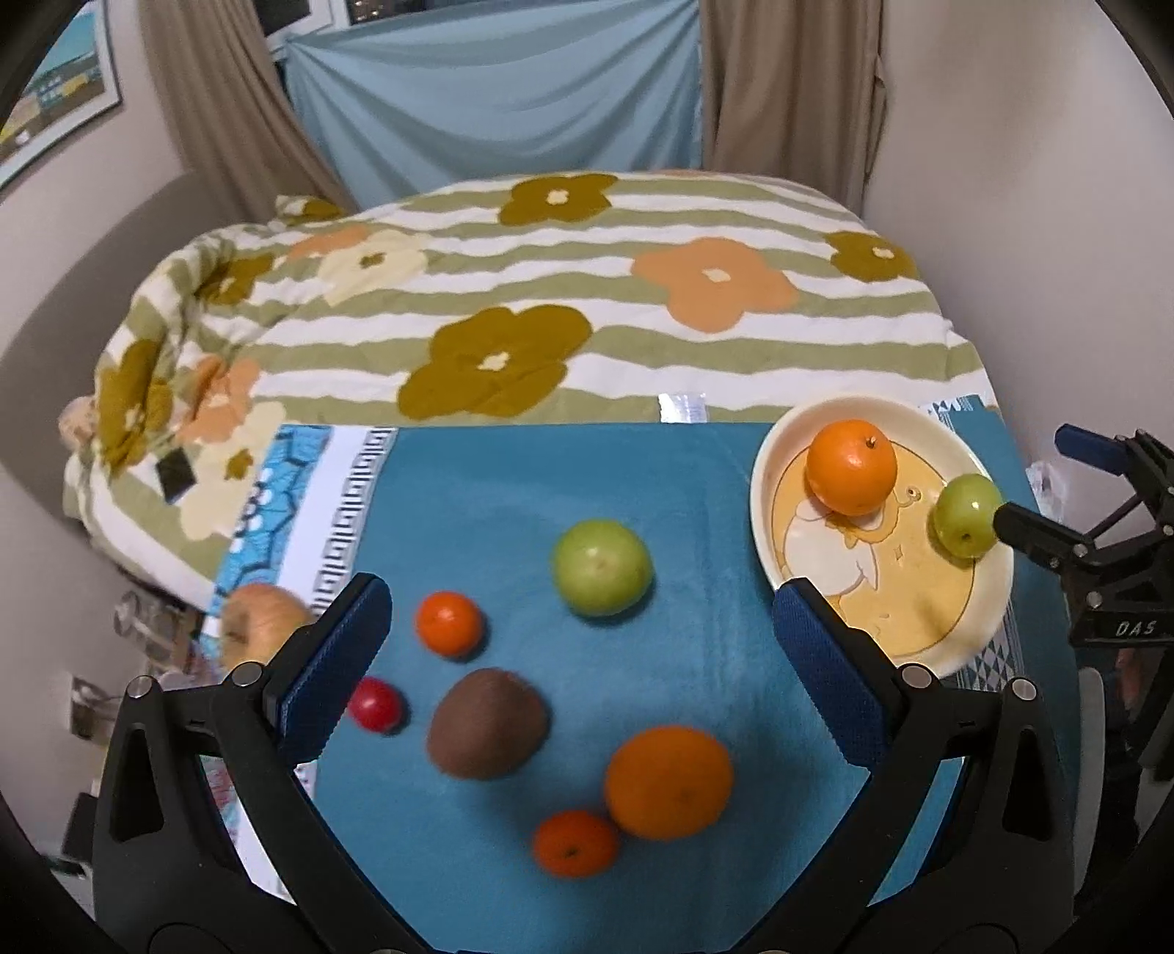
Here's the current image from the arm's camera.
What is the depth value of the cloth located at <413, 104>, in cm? about 103.2 cm
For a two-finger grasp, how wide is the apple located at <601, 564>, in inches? about 1.9 in
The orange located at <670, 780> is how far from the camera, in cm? about 14.8 cm
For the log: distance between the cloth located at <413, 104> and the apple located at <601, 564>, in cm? about 149.9 cm
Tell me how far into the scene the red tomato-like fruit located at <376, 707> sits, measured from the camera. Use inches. about 7.5 in
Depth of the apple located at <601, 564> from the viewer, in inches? about 8.4 in
